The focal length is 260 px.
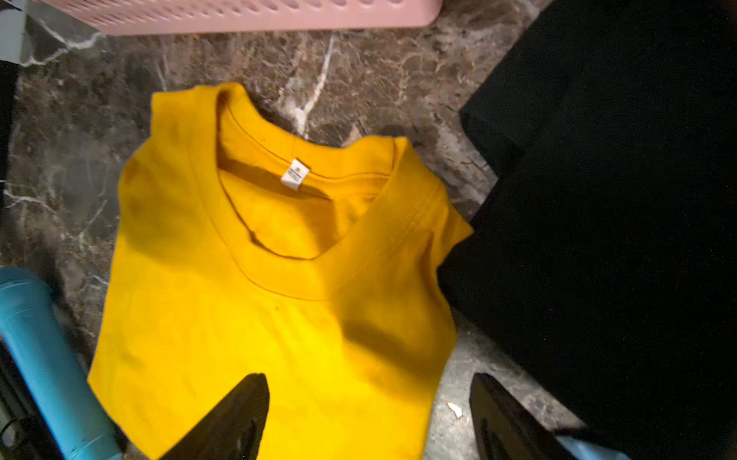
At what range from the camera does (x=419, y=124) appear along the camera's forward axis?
0.13 metres

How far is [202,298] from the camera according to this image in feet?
0.55

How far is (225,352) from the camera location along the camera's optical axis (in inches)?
6.46

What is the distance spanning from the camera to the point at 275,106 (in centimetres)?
17.0

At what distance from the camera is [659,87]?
3.34 inches

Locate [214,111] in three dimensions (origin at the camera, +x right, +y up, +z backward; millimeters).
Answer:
(-94, 72, -161)

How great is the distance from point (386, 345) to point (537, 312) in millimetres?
62

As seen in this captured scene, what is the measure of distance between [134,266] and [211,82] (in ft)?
0.47

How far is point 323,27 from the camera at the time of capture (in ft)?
0.48

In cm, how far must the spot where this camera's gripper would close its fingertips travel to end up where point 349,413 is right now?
4.7

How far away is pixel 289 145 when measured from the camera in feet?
0.49

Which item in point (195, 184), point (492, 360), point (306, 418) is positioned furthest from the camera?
point (195, 184)

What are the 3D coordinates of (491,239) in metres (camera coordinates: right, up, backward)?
(0.053, -0.002, -0.106)

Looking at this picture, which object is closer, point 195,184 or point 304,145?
point 304,145

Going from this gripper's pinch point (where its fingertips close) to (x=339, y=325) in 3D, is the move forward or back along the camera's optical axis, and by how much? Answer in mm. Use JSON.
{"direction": "forward", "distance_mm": 25}

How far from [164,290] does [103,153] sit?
7.01 inches

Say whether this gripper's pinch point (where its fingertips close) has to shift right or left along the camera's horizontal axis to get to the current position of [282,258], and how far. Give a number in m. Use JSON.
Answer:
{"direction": "left", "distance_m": 0.043}

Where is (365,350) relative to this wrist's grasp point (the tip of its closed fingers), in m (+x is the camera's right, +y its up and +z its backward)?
(0.000, 0.002, -0.021)

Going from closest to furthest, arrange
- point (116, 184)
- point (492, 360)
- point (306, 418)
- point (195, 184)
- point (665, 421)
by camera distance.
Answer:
point (665, 421) < point (492, 360) < point (306, 418) < point (195, 184) < point (116, 184)

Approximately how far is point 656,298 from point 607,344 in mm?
21

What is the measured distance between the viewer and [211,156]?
160 mm

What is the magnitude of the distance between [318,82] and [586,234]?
0.502 ft

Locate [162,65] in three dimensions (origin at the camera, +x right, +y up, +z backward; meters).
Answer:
(-0.174, 0.137, -0.221)

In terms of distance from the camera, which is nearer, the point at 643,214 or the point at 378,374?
the point at 643,214

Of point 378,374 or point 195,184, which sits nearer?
point 378,374

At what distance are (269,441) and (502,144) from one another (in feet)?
0.63

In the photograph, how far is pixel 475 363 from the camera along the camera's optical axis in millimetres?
123
